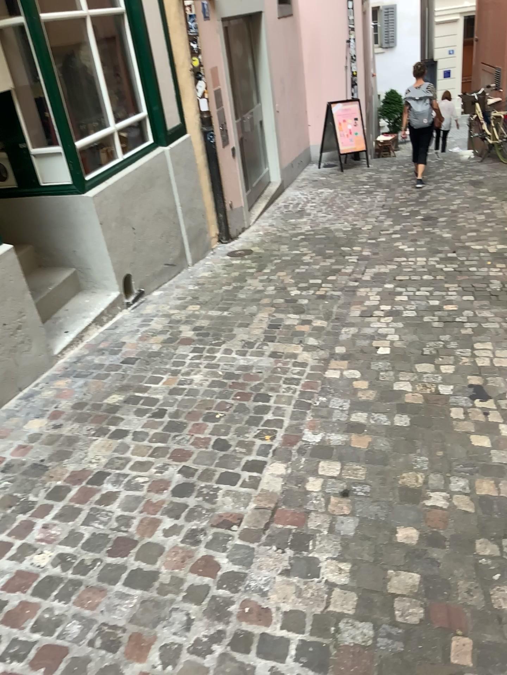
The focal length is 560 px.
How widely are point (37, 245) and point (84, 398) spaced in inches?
57.5

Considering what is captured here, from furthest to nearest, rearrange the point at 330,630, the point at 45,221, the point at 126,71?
the point at 126,71, the point at 45,221, the point at 330,630

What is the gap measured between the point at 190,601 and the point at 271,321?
2.29m

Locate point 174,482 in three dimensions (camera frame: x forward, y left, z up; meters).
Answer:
(2.31, 0.32, -0.63)

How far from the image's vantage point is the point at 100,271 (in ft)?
13.2

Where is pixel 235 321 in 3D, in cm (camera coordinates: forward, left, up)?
(388, 12, 6)

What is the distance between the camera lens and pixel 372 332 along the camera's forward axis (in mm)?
3557

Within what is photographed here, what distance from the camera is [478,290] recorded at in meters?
4.09

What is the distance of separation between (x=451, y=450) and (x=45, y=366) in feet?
7.39

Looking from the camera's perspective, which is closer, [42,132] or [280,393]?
[280,393]

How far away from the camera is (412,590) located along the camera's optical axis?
1742mm

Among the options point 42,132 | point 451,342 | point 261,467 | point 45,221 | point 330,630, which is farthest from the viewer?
point 45,221

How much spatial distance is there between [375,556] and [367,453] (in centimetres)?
58

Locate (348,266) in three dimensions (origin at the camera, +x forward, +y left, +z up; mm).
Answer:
(4906, -839, 557)

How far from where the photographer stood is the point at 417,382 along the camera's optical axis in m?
2.91

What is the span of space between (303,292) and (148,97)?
6.71ft

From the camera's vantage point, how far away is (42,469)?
2447 mm

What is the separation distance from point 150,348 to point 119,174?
139cm

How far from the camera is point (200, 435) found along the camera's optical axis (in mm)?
2621

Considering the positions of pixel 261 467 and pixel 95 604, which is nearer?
pixel 95 604

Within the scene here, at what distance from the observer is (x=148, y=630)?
167cm

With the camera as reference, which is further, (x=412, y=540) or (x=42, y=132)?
(x=42, y=132)

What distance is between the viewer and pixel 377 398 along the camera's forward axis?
2.82m
